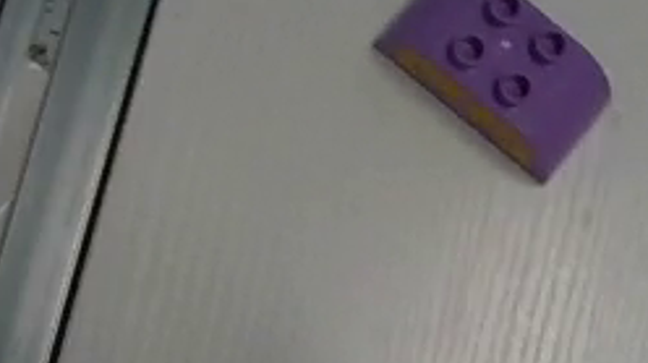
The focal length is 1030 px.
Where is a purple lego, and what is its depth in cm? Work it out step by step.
Pixel: (469, 37)
Endpoints: (459, 113), (540, 14)
Size in pixels = sqrt((540 - 459)^2 + (113 - 14)^2) = 128 px
Physical size ≈ 3.6 cm
Distance from the camera = focal length * physical size / size in pixels = 1030 * 3.6 / 128 = 29.0 cm
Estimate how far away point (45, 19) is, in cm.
28.9
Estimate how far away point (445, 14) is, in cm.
28.6
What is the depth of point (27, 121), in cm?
28.4
